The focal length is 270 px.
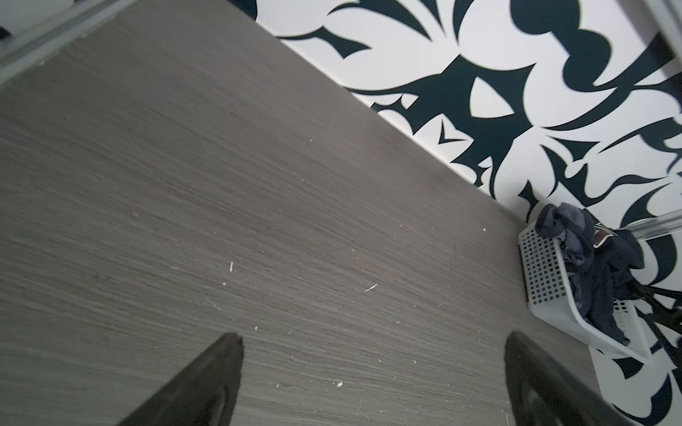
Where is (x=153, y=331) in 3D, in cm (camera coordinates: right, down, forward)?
(-16.6, 9.8, 26.8)

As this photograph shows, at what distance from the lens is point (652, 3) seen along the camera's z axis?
0.328 meters

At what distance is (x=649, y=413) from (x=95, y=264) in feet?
3.405

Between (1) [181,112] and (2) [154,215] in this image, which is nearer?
(2) [154,215]

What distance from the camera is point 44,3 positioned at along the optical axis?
350 millimetres

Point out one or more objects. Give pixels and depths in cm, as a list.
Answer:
- basket [540, 273]: 57.1 cm

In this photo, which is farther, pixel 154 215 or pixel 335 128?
pixel 335 128

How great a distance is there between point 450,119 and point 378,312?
414 mm

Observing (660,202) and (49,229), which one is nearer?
(49,229)

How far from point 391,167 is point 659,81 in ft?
1.645

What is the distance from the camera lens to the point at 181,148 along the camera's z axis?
0.341 m

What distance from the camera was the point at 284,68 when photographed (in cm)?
47.8

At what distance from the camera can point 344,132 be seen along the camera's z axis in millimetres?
493

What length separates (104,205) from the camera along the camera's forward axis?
0.936 ft

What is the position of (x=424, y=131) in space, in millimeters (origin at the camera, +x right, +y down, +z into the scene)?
(195, -177, 603)

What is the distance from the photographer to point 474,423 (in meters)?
0.402

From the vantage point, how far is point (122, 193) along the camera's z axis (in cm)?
29.6

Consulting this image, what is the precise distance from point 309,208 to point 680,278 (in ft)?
2.946
